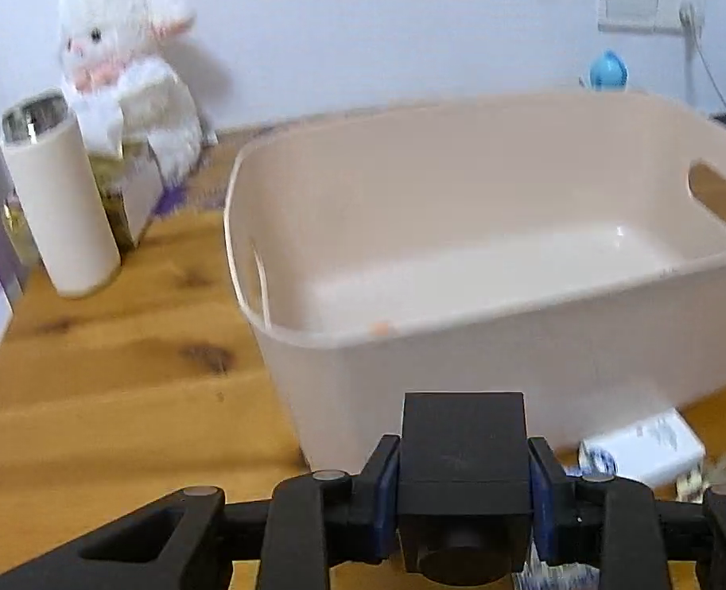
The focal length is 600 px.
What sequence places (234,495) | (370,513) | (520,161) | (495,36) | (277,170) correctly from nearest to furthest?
(370,513) → (234,495) → (277,170) → (520,161) → (495,36)

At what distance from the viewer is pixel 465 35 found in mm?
657

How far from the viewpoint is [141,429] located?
32.9cm

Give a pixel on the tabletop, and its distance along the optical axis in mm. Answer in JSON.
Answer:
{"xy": [91, 378], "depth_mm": 369}

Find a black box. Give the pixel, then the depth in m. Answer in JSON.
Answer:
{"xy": [462, 453], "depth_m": 0.127}

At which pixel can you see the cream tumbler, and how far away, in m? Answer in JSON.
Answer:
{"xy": [59, 203], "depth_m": 0.401}

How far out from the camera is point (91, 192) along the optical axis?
0.427 m

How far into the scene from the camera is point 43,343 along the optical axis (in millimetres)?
403

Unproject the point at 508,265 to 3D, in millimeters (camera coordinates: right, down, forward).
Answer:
(101, -21, 406)

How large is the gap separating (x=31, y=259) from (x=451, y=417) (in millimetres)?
489

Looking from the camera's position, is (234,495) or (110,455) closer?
(234,495)

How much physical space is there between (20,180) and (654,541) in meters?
0.446

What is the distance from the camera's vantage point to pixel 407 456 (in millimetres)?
129

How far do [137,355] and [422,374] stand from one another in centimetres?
24.4

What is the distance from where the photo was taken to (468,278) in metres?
0.399

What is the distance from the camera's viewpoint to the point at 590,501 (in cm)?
9.9

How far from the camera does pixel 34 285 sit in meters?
0.467

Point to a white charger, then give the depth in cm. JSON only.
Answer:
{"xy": [642, 445], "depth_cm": 26.0}

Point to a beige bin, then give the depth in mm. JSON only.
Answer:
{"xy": [503, 362], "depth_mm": 215}

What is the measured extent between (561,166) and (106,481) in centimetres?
35.7

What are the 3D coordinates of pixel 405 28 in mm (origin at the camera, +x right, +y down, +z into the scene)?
(41, -311, 643)

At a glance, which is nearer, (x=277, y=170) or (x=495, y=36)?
(x=277, y=170)
